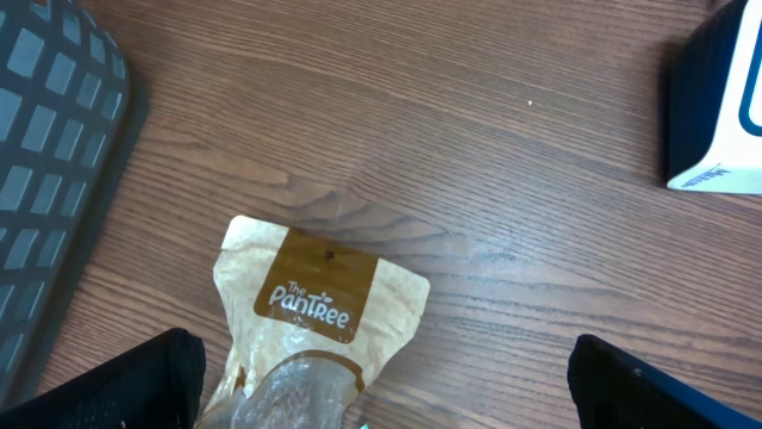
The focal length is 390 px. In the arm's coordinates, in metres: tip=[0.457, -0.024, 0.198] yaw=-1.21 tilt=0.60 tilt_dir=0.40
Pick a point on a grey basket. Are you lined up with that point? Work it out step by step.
Grey basket: pixel (49, 179)
Spot straight below the gripper: (387, 301)
Offset right in the picture ~ -0.207 m
Offset up in the picture ~ 0.074 m
Picture right, in the arm's axes = (cos(yaw), sin(yaw)) = (cos(-1.21), sin(-1.21)) = (0.353, -0.936)
Picture up, in the arm's axes = (-sin(yaw), cos(yaw)) = (0.936, 0.353)
Move = offset right * picture right + offset up * picture up = -0.207 * (0.353, -0.936) + 0.074 * (0.936, 0.353) = (-0.004, 0.220) m
New position = tip + move = (0.457, -0.024) + (-0.004, 0.220) = (0.453, 0.196) m
Length of the move = sqrt((-0.004)**2 + 0.220**2) = 0.220 m
Lined up (within 0.02 m)? 0.220 >= 0.02, so no
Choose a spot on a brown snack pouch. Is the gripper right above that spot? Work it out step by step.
Brown snack pouch: pixel (317, 303)
Spot straight below the gripper: (387, 301)
Offset right in the picture ~ -0.046 m
Offset up in the picture ~ 0.000 m
Picture right, in the arm's axes = (cos(yaw), sin(yaw)) = (cos(-1.21), sin(-1.21)) = (0.353, -0.936)
Picture up, in the arm's axes = (-sin(yaw), cos(yaw)) = (0.936, 0.353)
Move = offset right * picture right + offset up * picture up = -0.046 * (0.353, -0.936) + 0.000 * (0.936, 0.353) = (-0.016, 0.043) m
New position = tip + move = (0.457, -0.024) + (-0.016, 0.043) = (0.441, 0.019) m
Length of the move = sqrt((-0.016)**2 + 0.043**2) = 0.046 m
Lined up (within 0.02 m)? 0.046 >= 0.02, so no
